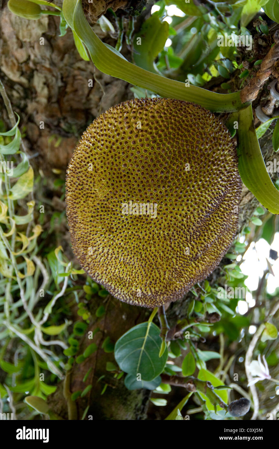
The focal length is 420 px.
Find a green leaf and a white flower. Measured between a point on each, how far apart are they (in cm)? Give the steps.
Green leaf: pixel (141, 351), depth ≈ 80.9 cm
White flower: pixel (259, 370), depth ≈ 89.1 cm
Offset in the image plane ≈ 25.7 cm
Depth offset = 89.1 − 80.9 = 8.2 cm
Distance = √(offset in the image plane² + depth offset²) = √(25.7² + 8.2²) = 27.0 cm
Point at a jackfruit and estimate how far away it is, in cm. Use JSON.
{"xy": [152, 198], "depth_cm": 61.6}
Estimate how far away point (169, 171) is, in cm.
61.4
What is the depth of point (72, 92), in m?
0.961
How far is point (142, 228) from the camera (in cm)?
64.0
